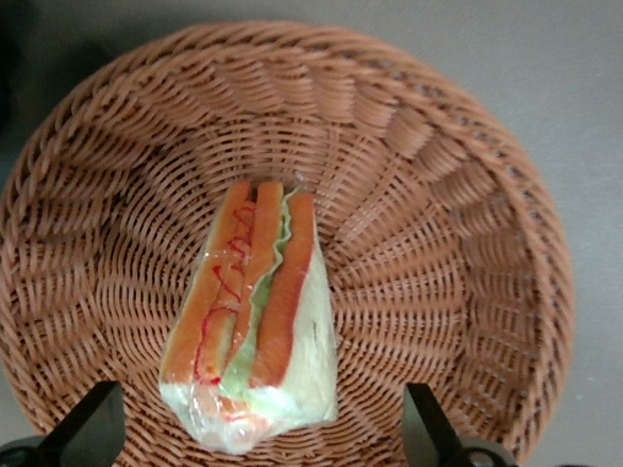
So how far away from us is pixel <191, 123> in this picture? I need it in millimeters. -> 249 mm
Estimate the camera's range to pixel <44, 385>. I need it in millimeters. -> 262 mm
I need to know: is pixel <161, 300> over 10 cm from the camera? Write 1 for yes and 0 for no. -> 1
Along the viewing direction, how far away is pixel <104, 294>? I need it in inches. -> 11.1 in
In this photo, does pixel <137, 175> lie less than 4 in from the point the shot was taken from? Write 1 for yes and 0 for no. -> 0
